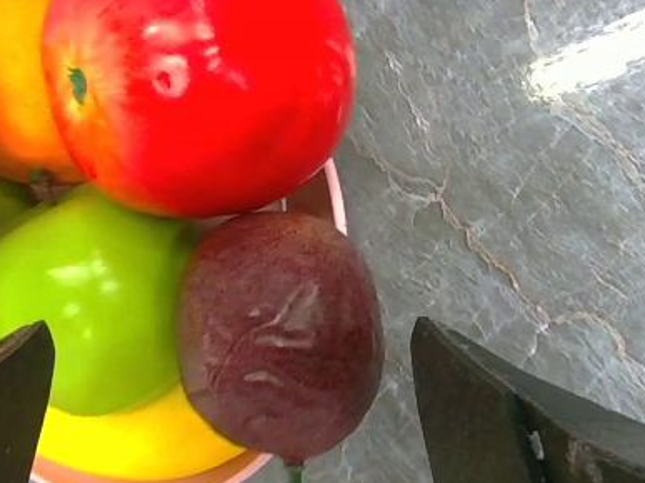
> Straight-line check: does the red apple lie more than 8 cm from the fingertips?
Nope
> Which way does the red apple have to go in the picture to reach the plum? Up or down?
Down
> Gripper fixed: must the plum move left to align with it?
Yep
